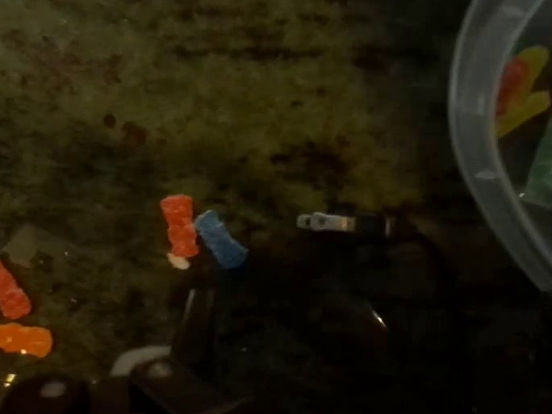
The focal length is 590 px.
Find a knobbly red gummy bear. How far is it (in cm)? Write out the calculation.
Location: (179, 223)
Edge pixels: (175, 194), (184, 257)
Size in pixels = sqrt((184 - 175)**2 + (257 - 194)**2) = 64 px
Actual size ~ 2.9 cm
Distance from the camera = focal length * actual size / size in pixels = 590 * 2.9 / 64 = 26.7 cm
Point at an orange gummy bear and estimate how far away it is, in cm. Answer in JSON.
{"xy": [19, 340], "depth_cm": 27.4}
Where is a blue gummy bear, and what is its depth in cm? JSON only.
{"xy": [222, 239], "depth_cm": 26.7}
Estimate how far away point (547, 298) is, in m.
0.15
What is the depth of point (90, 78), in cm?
24.4
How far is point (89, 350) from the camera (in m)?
0.28
